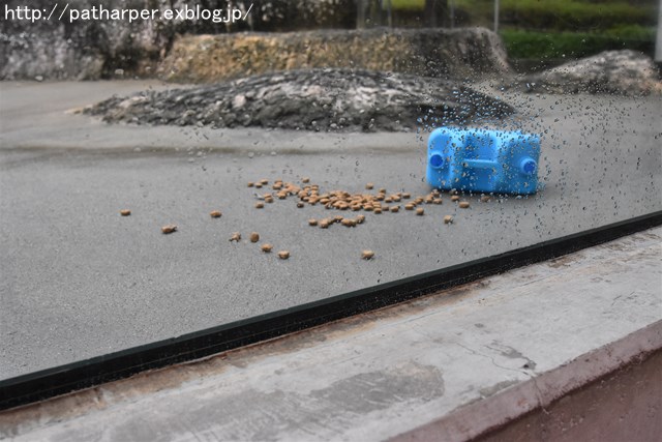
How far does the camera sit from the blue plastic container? 13.7 feet.
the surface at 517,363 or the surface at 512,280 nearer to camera The surface at 517,363.
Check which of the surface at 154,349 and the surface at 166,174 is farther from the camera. The surface at 166,174.
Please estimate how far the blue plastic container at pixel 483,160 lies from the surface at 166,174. 3.7 feet.
